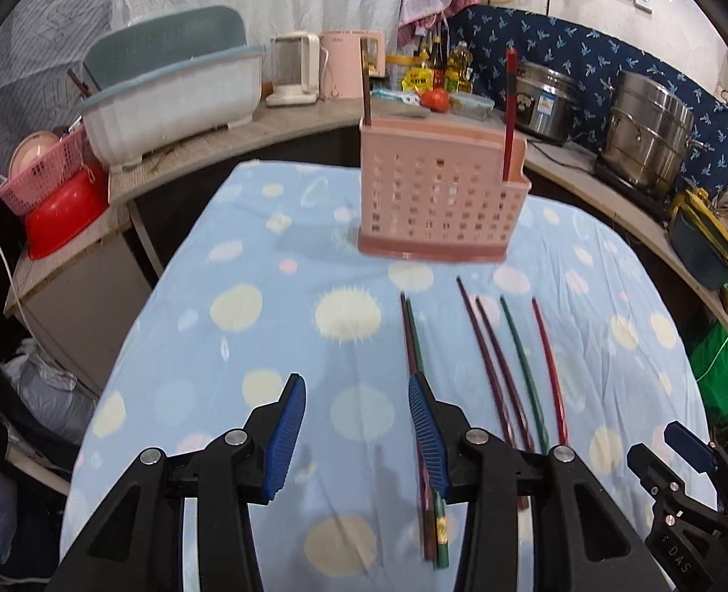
Input: Say the depth of point column 582, row 410. Measure in inches. No need to be exact.
Output: 8
Input: Point column 594, row 182 vs point column 486, row 136: is the first one farther from the camera? (Y/N)
Output: Y.
Input: Estimate the distance from the camera to point column 255, row 349. Measure in inches. No need to be exact.
Output: 10
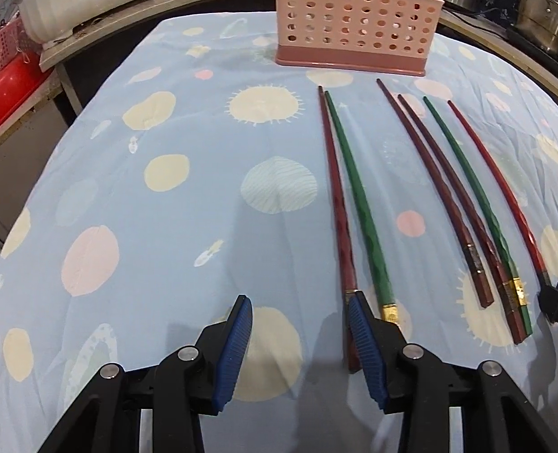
Input: Say the depth of point column 196, row 176. Measure in inches. No need to be exact.
Output: 7
Input: Point column 352, row 290 vs point column 495, row 32: is the first one farther from the camera? (Y/N)
Output: N.
Input: Estimate the distance from the camera to point column 263, row 271. Measure in inches. No need to be exact.
Output: 6
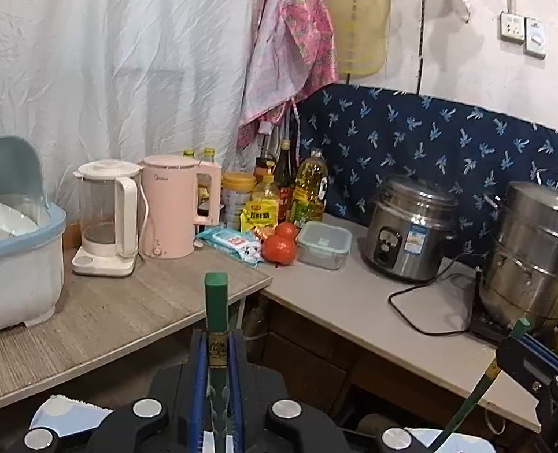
Input: Say the depth of point column 96, row 293. Measure in inches. No need to be exact.
Output: 25
Input: Point column 155, row 432 vs point column 198, row 94: is the first one farther from the camera? (Y/N)
Output: N.
Input: Estimate the distance from the camera to point column 446, row 135. Measure in inches. No need to be exact.
Output: 42
